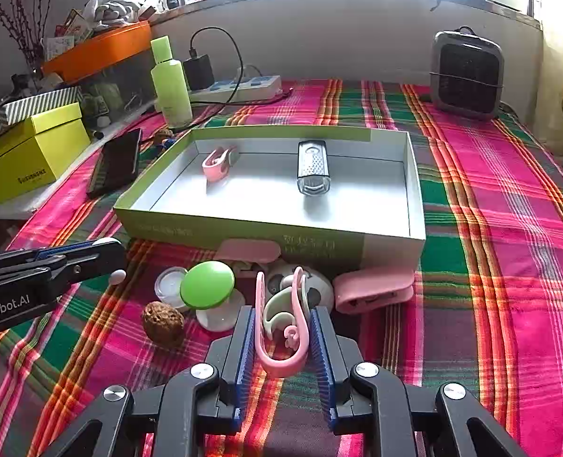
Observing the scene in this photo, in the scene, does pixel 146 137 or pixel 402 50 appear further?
pixel 402 50

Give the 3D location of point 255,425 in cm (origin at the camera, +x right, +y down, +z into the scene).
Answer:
(-1.3, 10.1, 12.4)

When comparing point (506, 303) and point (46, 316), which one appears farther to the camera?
point (46, 316)

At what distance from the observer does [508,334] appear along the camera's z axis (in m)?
0.13

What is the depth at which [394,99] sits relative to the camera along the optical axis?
419mm

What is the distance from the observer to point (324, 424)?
0.12 metres

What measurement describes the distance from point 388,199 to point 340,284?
0.357ft

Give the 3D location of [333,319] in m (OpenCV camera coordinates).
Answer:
(0.031, 0.054, 0.166)

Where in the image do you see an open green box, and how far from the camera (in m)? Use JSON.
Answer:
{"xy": [235, 228], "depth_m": 0.190}

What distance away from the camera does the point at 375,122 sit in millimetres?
353

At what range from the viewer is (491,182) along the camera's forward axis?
24.0cm

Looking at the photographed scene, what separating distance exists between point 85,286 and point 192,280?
0.13 m

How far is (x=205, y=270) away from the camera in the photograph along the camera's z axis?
167 mm

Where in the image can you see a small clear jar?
(170, 285)

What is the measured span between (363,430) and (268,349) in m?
0.05

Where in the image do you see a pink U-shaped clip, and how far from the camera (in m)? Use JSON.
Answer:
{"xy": [279, 367], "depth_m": 0.099}

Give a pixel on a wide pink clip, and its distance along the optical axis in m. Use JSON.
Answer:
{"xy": [376, 288], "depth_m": 0.151}

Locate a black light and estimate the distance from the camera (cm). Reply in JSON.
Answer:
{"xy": [311, 167], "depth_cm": 24.2}

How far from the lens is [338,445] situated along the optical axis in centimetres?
11.1

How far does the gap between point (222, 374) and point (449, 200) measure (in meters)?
0.24

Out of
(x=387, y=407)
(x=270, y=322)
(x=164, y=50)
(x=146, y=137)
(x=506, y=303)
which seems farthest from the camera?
(x=146, y=137)

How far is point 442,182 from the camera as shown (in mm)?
247

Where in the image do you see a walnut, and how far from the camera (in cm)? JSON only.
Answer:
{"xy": [163, 322], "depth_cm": 14.8}
